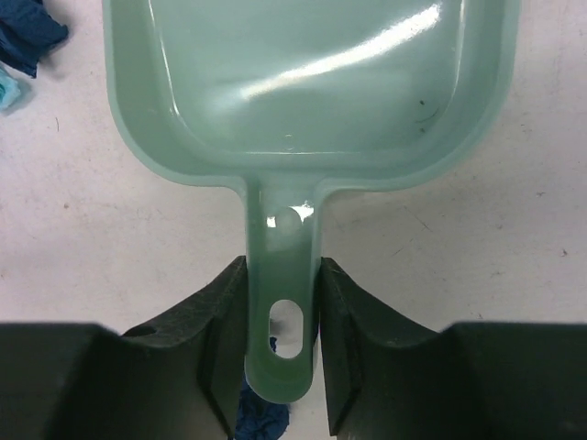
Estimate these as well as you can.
The point at (308, 366) lies at roughly 14 centimeters from the camera.
The point at (82, 209) lies at roughly 19 centimeters from the camera.
The point at (499, 41) lies at roughly 12 centimeters from the camera.
